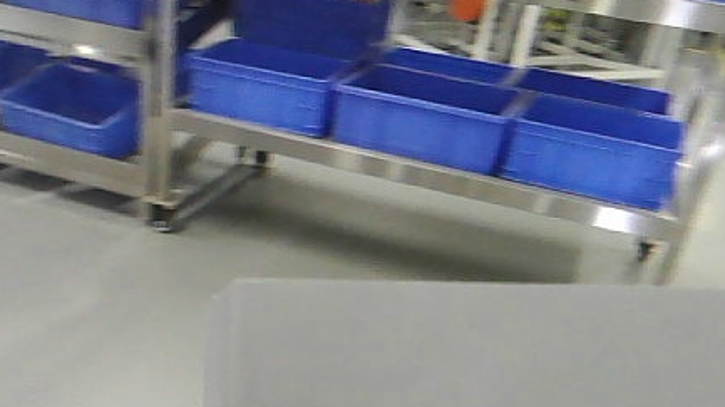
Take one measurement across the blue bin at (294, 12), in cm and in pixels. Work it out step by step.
True size ~ 47.8 cm
Endpoints: (237, 4), (386, 27)
Size in the image = sqrt((386 - 237)**2 + (27 - 4)**2) = 151 px
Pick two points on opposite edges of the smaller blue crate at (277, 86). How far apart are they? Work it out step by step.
True size ~ 43.7 cm
Endpoints: (188, 66), (330, 98)
Size in the image = sqrt((330 - 188)**2 + (98 - 66)**2) = 146 px
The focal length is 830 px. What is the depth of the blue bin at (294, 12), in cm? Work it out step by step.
Distance from the camera = focal length * true size / size in the image = 830 * 47.8 / 151 = 262.7 cm
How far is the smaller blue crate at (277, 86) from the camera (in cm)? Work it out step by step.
Distance from the camera = focal length * true size / size in the image = 830 * 43.7 / 146 = 248.4 cm
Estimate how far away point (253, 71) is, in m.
2.337
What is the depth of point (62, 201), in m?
2.681
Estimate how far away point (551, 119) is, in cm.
236.0
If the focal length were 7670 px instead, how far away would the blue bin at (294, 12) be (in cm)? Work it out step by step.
Distance from the camera = focal length * true size / size in the image = 7670 * 47.8 / 151 = 2428.0 cm
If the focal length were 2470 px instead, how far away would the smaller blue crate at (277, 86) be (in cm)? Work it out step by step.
Distance from the camera = focal length * true size / size in the image = 2470 * 43.7 / 146 = 739.3 cm
